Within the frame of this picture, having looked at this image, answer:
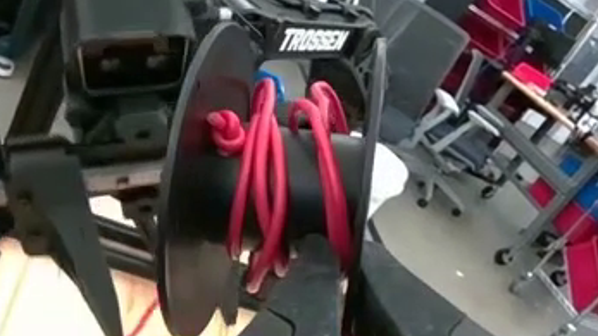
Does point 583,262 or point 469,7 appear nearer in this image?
point 583,262

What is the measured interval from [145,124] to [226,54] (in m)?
0.13

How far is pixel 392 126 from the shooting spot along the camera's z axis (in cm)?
305.2

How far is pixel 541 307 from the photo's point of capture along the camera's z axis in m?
3.44

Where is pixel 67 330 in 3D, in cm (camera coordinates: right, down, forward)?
(-25.5, 17.8, 60.8)

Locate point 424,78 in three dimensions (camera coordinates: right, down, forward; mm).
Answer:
(711, -510, 3172)

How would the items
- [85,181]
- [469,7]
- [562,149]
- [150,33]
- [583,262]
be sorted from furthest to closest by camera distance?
[469,7] → [562,149] → [583,262] → [85,181] → [150,33]

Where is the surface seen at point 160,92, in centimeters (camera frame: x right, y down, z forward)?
(-6.2, -3.4, 24.8)

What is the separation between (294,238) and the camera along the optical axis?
0.12 metres

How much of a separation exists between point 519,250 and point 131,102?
12.297ft

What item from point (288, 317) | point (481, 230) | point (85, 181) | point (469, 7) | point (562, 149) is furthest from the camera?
point (469, 7)

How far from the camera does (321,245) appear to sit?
9.9 centimetres

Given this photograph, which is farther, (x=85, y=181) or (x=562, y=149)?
(x=562, y=149)

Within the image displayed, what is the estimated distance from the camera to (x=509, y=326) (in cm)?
301.3

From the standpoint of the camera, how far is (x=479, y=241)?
3797 millimetres

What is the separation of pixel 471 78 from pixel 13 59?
2721 mm

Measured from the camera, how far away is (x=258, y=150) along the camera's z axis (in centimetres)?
12.0

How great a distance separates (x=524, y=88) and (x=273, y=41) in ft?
12.67

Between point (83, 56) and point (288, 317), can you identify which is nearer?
point (288, 317)

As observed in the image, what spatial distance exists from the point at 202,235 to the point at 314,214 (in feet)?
0.09

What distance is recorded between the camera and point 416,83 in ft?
10.47

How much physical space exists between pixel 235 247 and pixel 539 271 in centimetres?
369.9

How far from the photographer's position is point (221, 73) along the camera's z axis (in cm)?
12.4
